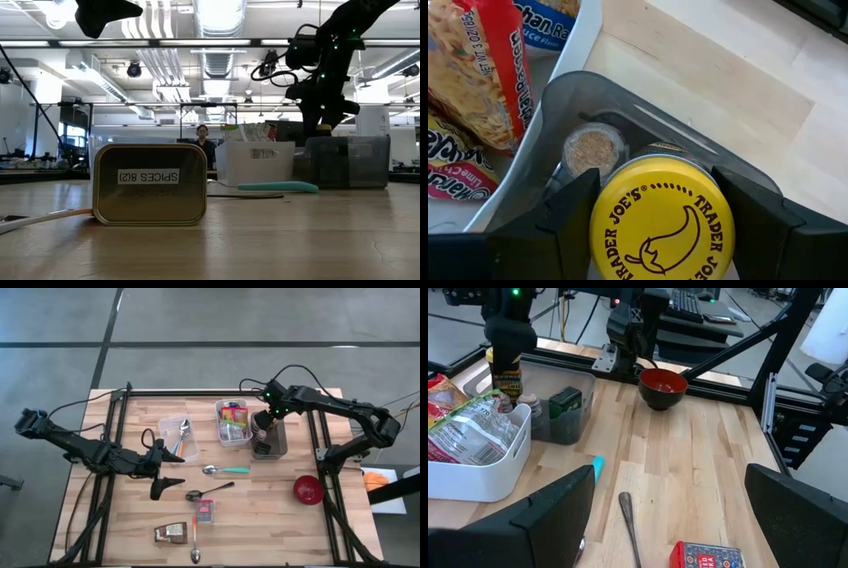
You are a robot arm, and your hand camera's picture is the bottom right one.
How far is the green box at column 564, row 402 from where the picture was taken? (Unit: centimeters) No need to be exact. Tell me briefly.
I'd say 41 centimeters.

L/R offset to the green box at column 564, row 402 from the tips? (Unit: centimeters) No need to be exact. Tell me briefly.
I'd say 15 centimeters to the left.

what's the forward distance to the jar at column 507, row 380 from the fingertips along the gripper's pointing direction
(Unit: centimeters) No need to be exact. Tell me briefly.
About 35 centimeters along the axis.

